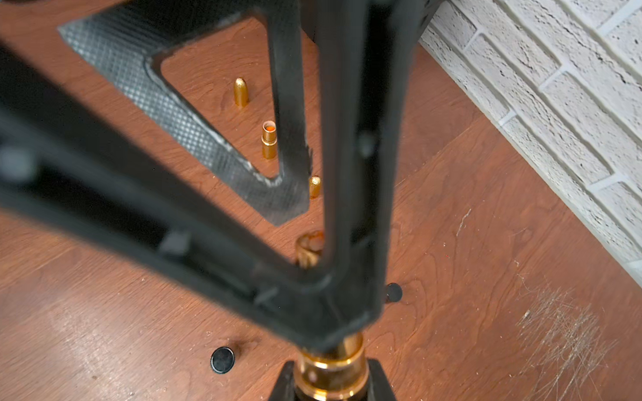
Point 170,389 and point 623,219 differ in depth, and the closer of them is point 170,389.
From the viewpoint of this photo, point 446,122 is 48.2 cm away.
Out of point 539,335 and point 148,317, the one further from the camera is point 539,335.
In camera coordinates, point 478,320 has a depth of 37.0 cm.
The straight-line distance between point 483,345 and point 623,219 is 32.4 cm.
Point 483,345 is at a depth of 35.9 cm.
